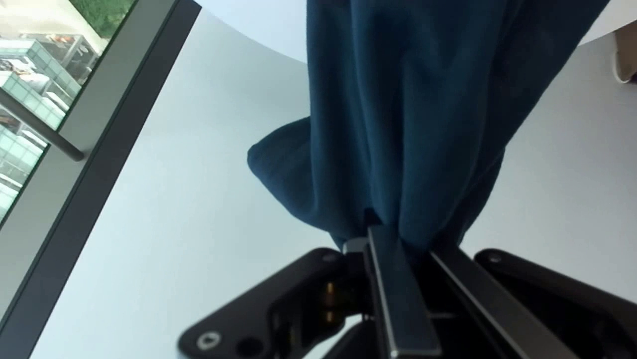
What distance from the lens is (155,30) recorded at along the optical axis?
5.142ft

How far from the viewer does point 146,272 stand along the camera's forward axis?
103.4cm

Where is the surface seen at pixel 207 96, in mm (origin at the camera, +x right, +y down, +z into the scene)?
(-396, -299, 1283)

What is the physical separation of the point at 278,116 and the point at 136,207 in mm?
528

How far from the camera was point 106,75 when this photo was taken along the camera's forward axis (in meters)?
1.502

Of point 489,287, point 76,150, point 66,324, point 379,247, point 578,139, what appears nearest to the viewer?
point 489,287

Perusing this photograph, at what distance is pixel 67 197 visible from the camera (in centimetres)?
123.6

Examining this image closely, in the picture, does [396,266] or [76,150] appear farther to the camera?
[76,150]

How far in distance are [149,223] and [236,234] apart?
28.6cm

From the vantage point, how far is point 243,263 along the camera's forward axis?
0.992m

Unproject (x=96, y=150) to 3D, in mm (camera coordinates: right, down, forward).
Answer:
(-802, -113, 1308)

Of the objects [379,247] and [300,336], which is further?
[379,247]

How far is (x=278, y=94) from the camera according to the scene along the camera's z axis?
1.222 m

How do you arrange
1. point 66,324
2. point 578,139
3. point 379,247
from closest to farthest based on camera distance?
1. point 379,247
2. point 578,139
3. point 66,324

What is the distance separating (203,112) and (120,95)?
0.427 m

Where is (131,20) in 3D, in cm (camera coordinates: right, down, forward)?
(-84.6, -71.9, 163.2)

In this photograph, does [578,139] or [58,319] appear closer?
[578,139]

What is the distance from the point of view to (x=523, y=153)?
0.920m

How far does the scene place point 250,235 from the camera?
3.360ft

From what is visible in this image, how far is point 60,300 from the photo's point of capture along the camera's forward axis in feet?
3.492

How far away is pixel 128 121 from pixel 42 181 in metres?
0.355

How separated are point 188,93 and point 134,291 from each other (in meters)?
0.686

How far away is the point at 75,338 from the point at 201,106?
783 millimetres
